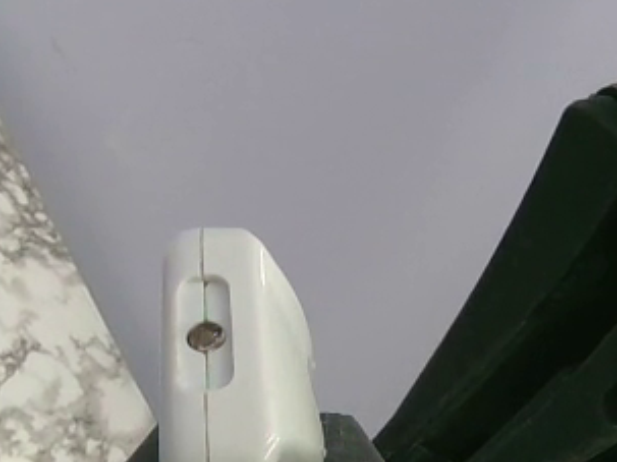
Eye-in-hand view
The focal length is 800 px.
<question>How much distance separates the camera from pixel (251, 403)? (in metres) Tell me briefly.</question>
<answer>The distance from the camera to pixel (251, 403) is 0.097 metres.</answer>
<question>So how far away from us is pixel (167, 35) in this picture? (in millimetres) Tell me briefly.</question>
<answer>Pixel (167, 35) sits 802 millimetres from the camera.</answer>
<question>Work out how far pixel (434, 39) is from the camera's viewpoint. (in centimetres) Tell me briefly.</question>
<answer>In this image, the depth of pixel (434, 39) is roughly 77.8 centimetres.</answer>
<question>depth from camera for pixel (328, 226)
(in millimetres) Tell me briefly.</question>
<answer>Along the camera's viewing axis, pixel (328, 226) is 791 millimetres out.</answer>
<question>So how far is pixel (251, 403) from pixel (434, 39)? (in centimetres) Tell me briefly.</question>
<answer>Measured point to point, pixel (251, 403) and pixel (434, 39) are 72.0 centimetres apart.</answer>
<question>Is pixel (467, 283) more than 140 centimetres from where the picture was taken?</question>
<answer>No.</answer>
